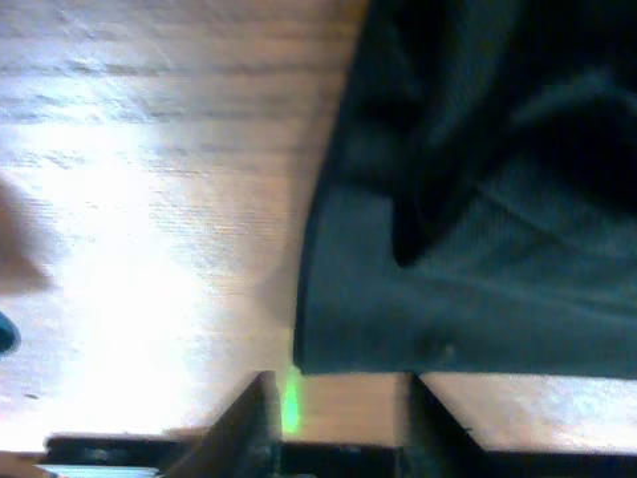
For the TCP to aim directly at the black fabric seen at column 535, row 244, the required in-plane correction is 53 mm to the right and 20 mm up.
The along-axis distance from the fingertips to the black fabric seen at column 535, row 244 works out to 33 mm.
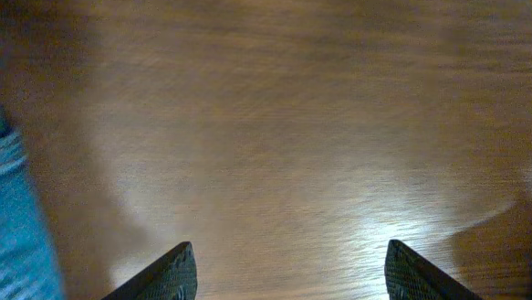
For the TCP to aim directly at the garment seen at column 31, row 283, the required in-plane correction is 128 mm to the left and 50 mm down.
The along-axis distance from the fingertips to the garment seen at column 31, row 283 works out to 30 mm.
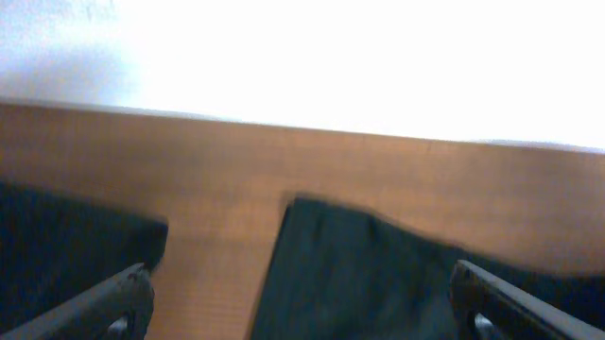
For the TCP to aim directly at the black fabric seen at column 357, row 281, the required in-plane correction is 51 mm to the right and 147 mm down.
The along-axis distance from the fingertips to the black fabric seen at column 357, row 281 works out to 140 mm.
